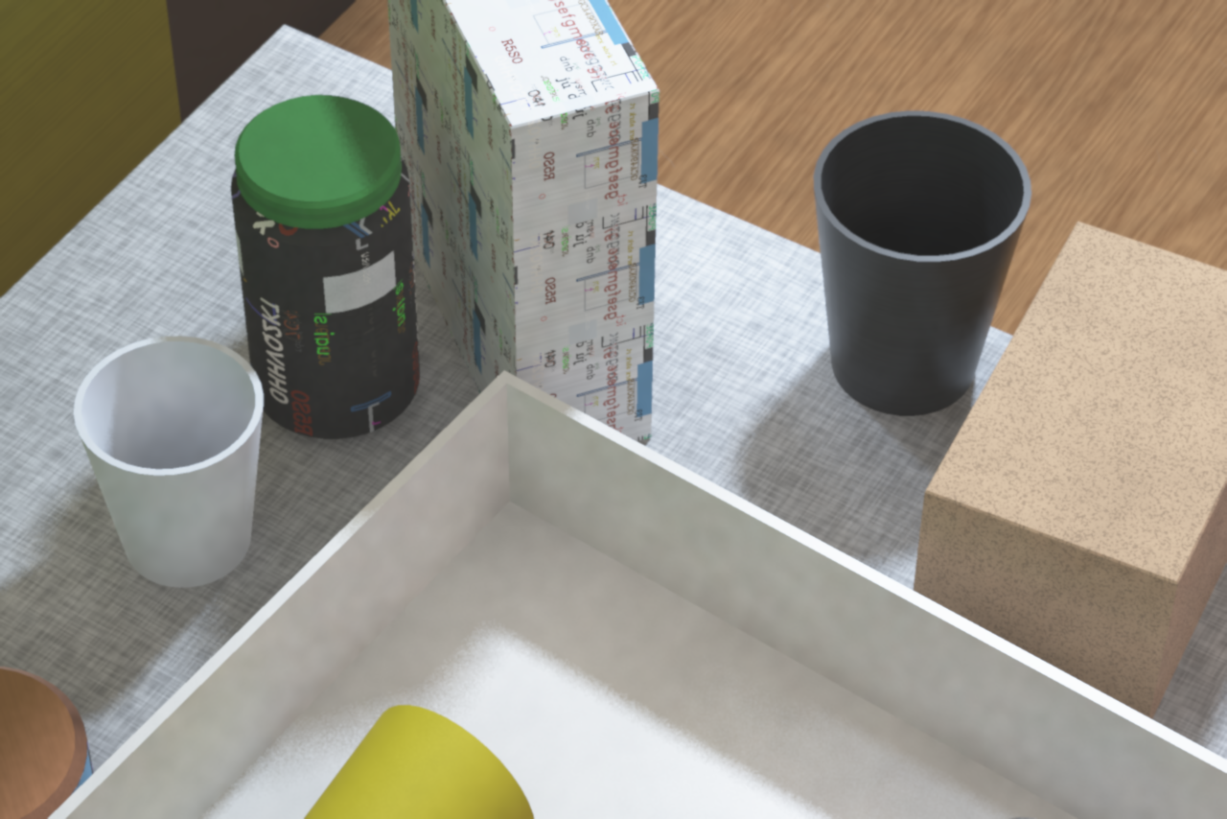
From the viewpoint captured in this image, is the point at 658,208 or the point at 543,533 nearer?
the point at 543,533

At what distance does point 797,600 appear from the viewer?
1.257 metres

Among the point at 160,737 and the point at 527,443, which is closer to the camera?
the point at 160,737

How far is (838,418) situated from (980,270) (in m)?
0.107

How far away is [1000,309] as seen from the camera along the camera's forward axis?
2704 millimetres

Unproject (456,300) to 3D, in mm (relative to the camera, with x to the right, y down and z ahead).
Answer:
(-67, -46, 1377)

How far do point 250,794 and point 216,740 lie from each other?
0.115 feet

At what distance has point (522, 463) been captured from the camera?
4.314 ft

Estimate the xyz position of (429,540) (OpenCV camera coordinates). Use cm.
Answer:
(-7.3, 5.2, 129.1)

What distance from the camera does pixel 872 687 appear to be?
1.262 meters

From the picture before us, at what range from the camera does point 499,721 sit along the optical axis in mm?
1262

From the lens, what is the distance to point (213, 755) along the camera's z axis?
121.7 centimetres

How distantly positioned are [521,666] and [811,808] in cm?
13.1

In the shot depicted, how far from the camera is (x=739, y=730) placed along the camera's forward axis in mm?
1260

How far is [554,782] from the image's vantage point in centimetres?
124.3

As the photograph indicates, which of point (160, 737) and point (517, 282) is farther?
point (517, 282)

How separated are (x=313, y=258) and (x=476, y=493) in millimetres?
117
